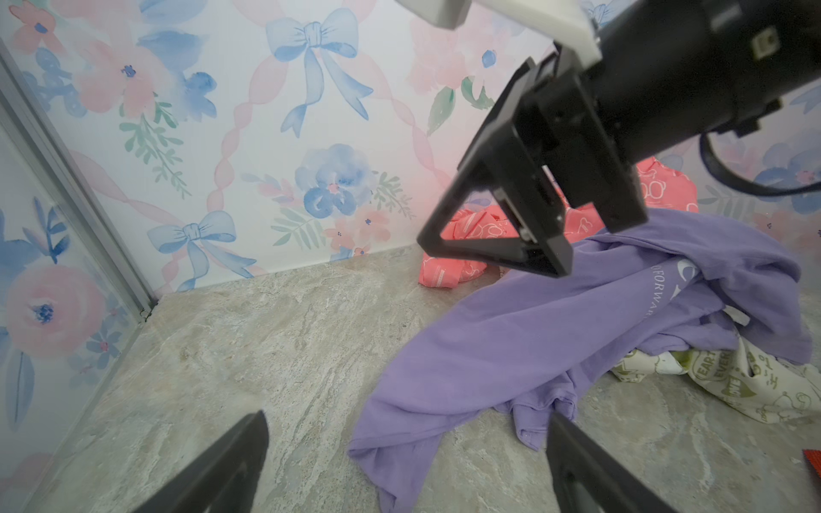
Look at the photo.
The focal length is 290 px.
(1) How far is the lavender-purple cloth @ (520, 348) from where the fingertips are?
A) 6.0 inches B) 11.6 inches
Solution: B
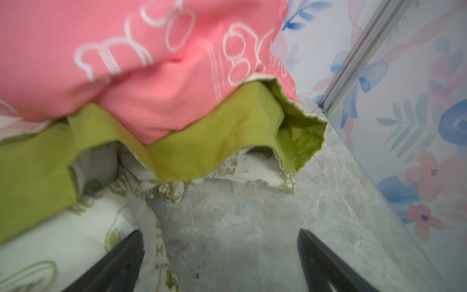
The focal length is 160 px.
(2) How far is the cloth @ (153, 59) from where the fingertips are?
A) 8.2 inches B) 3.9 inches C) 17.3 inches D) 1.8 inches
Solution: B
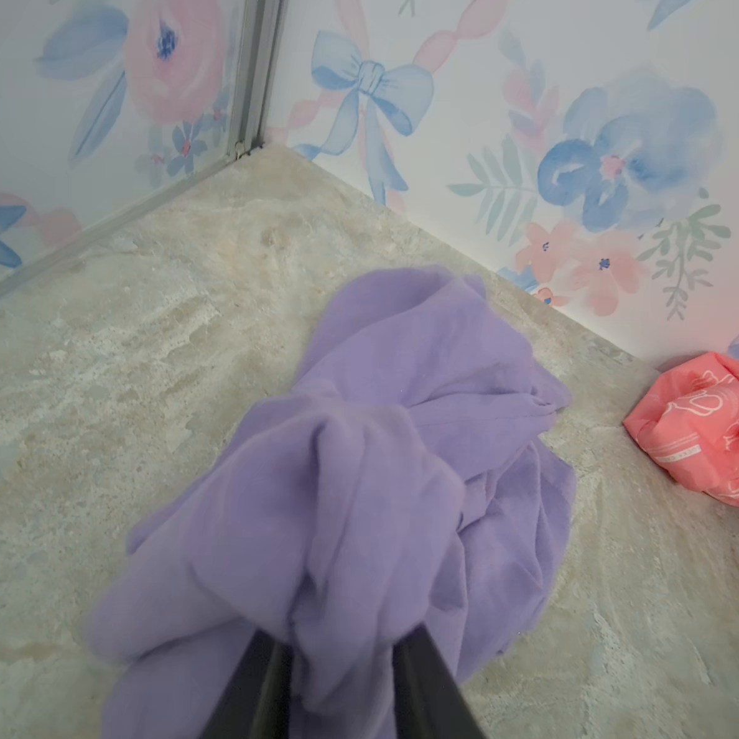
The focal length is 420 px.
(3) How far is the cloth @ (718, 409) from where the fingertips are?
A) 9.3 inches B) 17.0 inches
Solution: B
